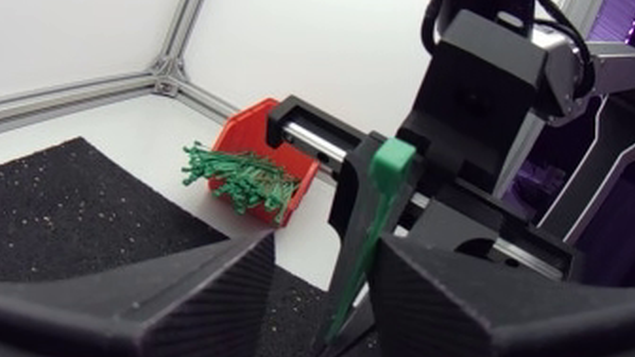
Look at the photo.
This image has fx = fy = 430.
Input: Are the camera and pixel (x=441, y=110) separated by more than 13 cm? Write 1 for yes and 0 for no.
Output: 1
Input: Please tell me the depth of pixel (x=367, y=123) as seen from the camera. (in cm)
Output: 86.2 cm
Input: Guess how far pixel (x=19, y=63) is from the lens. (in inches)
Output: 20.6 in
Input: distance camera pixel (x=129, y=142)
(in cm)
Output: 66.3 cm
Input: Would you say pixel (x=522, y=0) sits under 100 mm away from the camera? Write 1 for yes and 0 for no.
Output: 0
